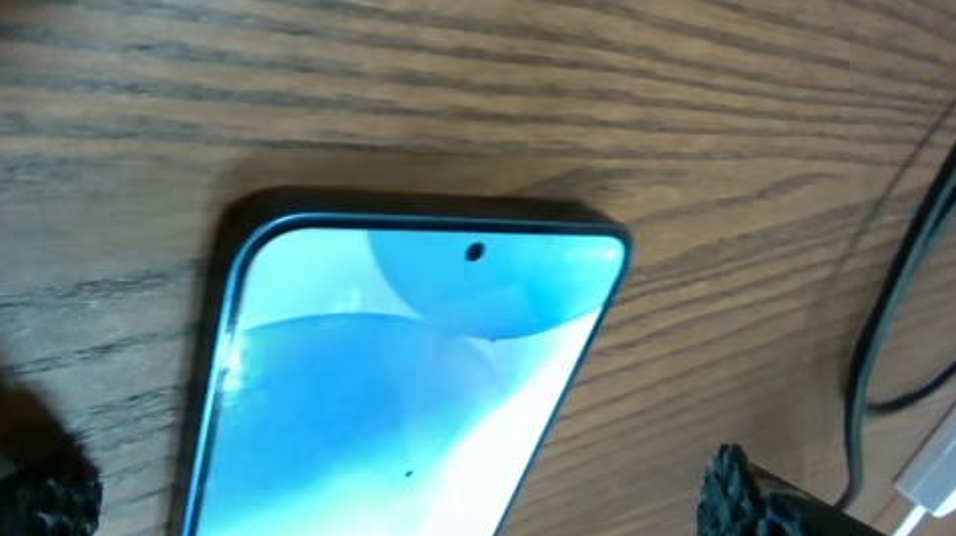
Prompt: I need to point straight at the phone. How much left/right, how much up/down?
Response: 0.1in to the right, 0.8in up

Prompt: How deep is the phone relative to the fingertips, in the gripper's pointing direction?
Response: Around 0.6in

